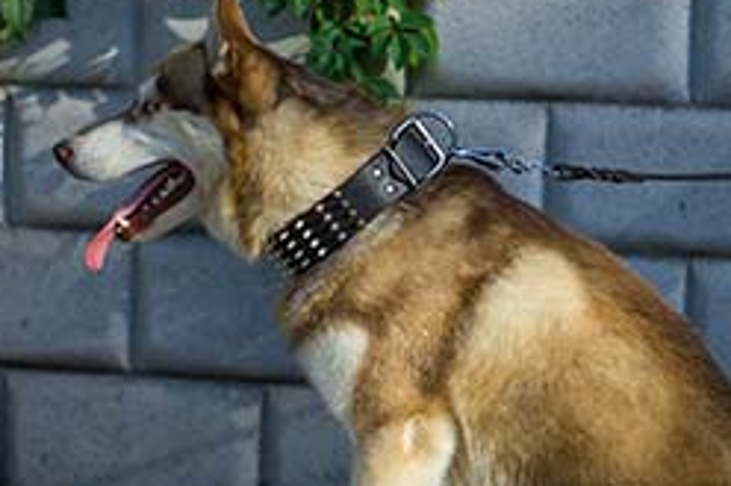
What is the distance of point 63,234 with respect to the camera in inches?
324

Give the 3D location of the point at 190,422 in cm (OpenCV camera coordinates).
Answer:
(-48, 49, 814)

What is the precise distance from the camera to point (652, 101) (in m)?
7.69

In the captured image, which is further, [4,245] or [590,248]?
[4,245]

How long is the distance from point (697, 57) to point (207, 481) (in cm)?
179

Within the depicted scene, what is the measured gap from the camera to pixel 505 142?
7.83 meters

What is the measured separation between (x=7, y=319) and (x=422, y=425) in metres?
2.41

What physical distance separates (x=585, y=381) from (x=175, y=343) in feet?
7.13

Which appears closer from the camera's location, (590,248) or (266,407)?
(590,248)

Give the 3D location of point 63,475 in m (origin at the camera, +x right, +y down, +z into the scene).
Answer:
(-0.83, 0.64, 8.27)

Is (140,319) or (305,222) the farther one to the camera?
(140,319)

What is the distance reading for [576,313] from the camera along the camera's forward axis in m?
6.27

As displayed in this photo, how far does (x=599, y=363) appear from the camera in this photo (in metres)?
6.20

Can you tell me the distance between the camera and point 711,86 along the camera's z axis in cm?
763

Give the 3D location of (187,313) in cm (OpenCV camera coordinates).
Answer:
(-49, 19, 811)

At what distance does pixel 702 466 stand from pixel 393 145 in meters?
0.96

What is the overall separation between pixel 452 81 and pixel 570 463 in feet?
6.39

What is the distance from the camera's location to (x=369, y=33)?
7.70 metres

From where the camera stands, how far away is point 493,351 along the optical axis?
6225mm

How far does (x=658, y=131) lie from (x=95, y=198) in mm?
1582

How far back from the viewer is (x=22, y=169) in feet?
27.1
